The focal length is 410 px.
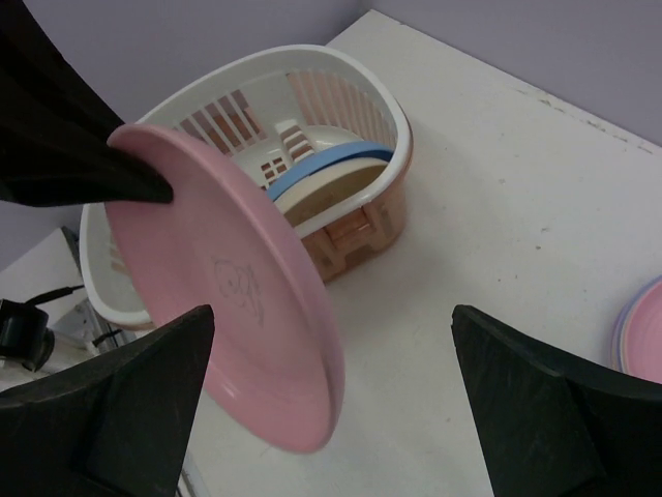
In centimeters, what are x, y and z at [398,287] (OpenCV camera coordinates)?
(8.0, 4.6, 52.0)

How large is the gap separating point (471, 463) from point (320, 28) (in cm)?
79.5

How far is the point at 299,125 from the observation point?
651 mm

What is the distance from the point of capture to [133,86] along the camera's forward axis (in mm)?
682

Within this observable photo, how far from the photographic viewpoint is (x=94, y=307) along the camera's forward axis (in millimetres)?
427

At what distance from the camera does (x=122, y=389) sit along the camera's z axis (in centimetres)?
8.6

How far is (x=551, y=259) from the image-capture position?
48.0 centimetres

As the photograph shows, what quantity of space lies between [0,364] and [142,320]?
0.231 metres

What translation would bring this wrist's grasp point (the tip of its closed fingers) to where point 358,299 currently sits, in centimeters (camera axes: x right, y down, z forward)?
(3.1, 3.9, 38.0)

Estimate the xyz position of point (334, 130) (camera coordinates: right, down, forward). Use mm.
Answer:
(-2, -192, 649)

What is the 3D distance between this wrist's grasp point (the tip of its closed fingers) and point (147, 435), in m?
0.071

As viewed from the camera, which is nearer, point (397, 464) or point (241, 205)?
point (241, 205)

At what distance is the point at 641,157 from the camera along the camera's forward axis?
505mm

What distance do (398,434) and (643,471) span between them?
0.417m

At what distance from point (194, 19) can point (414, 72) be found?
1.242ft

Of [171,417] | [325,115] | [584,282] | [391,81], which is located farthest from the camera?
[391,81]

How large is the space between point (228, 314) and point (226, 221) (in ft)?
0.248

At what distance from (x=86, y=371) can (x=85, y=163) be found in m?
0.159

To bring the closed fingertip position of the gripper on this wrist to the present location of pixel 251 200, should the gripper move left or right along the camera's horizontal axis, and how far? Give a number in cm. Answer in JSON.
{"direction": "left", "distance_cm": 3.1}

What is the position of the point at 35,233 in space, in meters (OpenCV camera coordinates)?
(-0.556, -0.033, 0.744)

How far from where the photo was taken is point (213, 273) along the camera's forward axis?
26.5 cm

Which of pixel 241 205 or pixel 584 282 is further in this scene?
pixel 584 282

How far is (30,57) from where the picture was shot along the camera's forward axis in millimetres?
185

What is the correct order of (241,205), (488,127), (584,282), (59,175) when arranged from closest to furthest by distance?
(241,205) → (59,175) → (584,282) → (488,127)

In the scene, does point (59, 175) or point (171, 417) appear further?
point (59, 175)

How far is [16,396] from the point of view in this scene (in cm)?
7.1

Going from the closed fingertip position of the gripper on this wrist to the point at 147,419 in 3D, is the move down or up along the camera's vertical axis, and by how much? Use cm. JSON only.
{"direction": "down", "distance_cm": 1.7}
